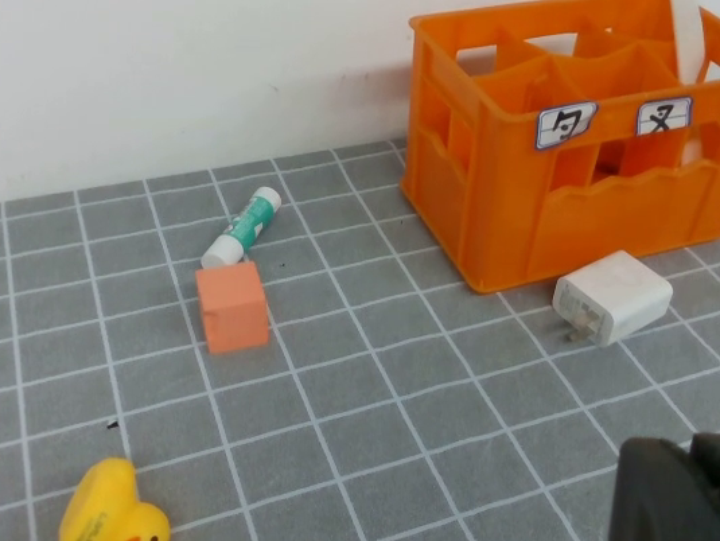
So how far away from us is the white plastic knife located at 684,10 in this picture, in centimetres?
Estimated at 53.9 cm.
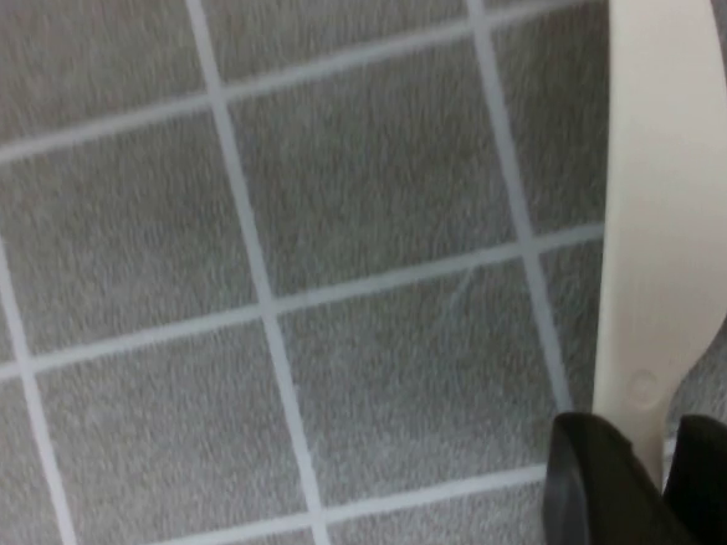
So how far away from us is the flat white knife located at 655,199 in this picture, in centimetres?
Estimated at 12.5 cm.
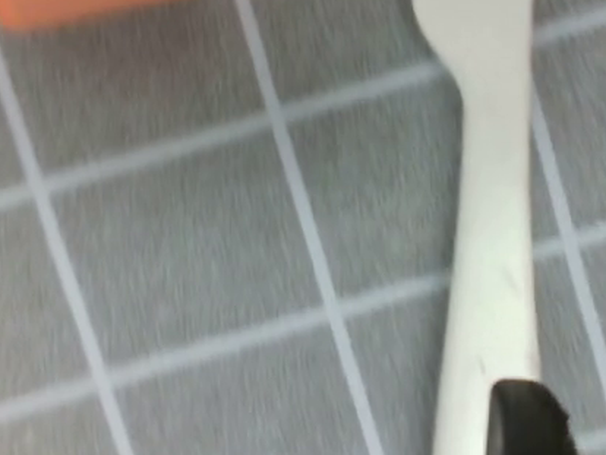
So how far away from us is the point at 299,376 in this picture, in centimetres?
Estimated at 19.3 cm.
